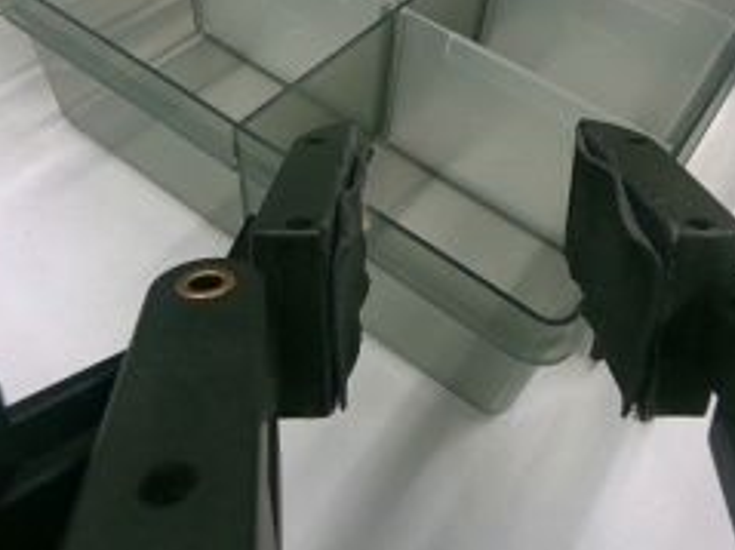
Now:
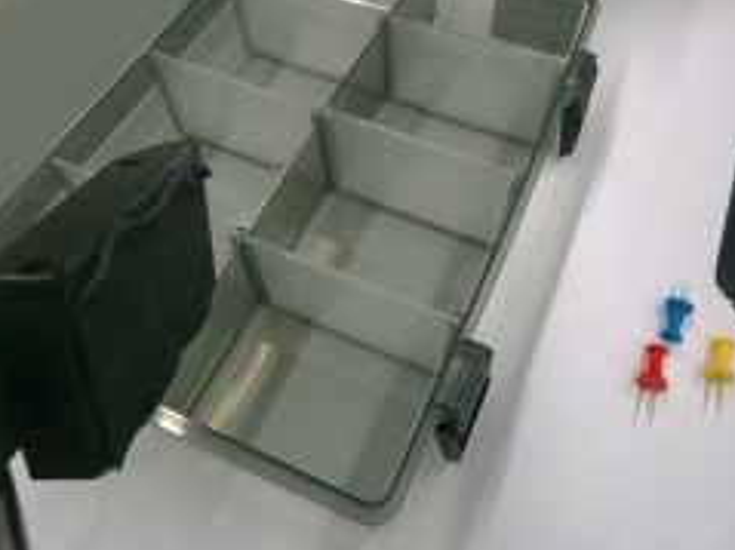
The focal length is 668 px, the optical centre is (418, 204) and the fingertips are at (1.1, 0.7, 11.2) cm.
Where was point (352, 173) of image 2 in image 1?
[509, 27]
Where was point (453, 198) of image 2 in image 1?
[635, 70]
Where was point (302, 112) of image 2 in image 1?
out of view
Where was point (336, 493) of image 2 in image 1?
[500, 296]
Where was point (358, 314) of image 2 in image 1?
[510, 160]
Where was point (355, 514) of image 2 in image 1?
[515, 340]
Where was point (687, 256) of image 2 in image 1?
out of view
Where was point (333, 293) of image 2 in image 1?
[492, 115]
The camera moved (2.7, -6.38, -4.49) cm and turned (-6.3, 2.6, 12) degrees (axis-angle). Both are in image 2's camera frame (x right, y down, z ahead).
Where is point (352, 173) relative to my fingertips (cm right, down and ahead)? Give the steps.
Match in image 1: (509, 27)
Lens distortion: small
Without the rotation = (509, 27) rotated by (6.3, -2.6, -12) degrees = (433, -66)
Disparity in y = -66 - 173 = -239 px
Pixels from centre = -66 - 204 = -270 px
Depth = (focal length · move down - pixels from centre · move ahead) / disparity = (668 · (-6.38) - (-270) · (-4.49)) / (-239) = (-4261.84 - 1212.3) / (-239) = -5474.14 / (-239) = 22.9 cm
Right of the camera = (x - centre x) · depth / focal length = (352 - 418) · 22.9 / 668 = -2.3 cm
Down from the camera = (y - centre y) · depth / focal length = (173 - 204) · 22.9 / 668 = -1.1 cm
Offset = (right, down, depth) - fingertips = (-2.3, -1.1, 22.9) - (1.1, 0.7, 11.2) = (-3.4, -1.8, 11.7) cm
Between the fingers? no
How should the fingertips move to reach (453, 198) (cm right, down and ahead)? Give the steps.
Match in image 1: (635, 70)
Lens distortion: small
Without the rotation = (635, 70) rotated by (6.3, -2.6, -12) degrees = (568, -46)
Disparity in y = -46 - 198 = -244 px
Pixels from centre = -46 - 204 = -250 px
Depth = (focal length · move down - pixels from centre · move ahead) / disparity = (668 · (-6.38) - (-250) · (-4.49)) / (-244) = (-4261.84 - 1122.5) / (-244) = -5384.34 / (-244) = 22.1 cm
Right of the camera = (x - centre x) · depth / focal length = (453 - 418) · 22.1 / 668 = 1.2 cm
Down from the camera = (y - centre y) · depth / focal length = (198 - 204) · 22.1 / 668 = -0.2 cm
Offset = (right, down, depth) - fingertips = (1.2, -0.2, 22.1) - (1.1, 0.7, 11.2) = (0.1, -0.9, 10.9) cm
Between the fingers? no
